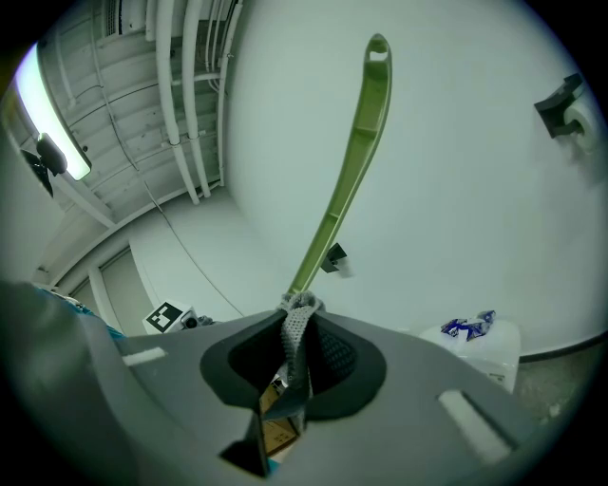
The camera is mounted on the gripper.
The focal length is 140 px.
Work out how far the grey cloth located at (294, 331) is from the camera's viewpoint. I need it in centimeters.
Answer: 8.7
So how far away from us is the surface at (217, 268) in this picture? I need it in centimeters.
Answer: 157.0
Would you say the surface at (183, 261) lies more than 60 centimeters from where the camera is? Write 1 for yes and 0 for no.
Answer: 1
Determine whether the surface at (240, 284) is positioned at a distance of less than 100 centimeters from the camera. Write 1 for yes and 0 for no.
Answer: 0
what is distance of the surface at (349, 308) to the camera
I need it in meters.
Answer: 1.085
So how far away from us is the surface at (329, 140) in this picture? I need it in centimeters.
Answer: 53.8
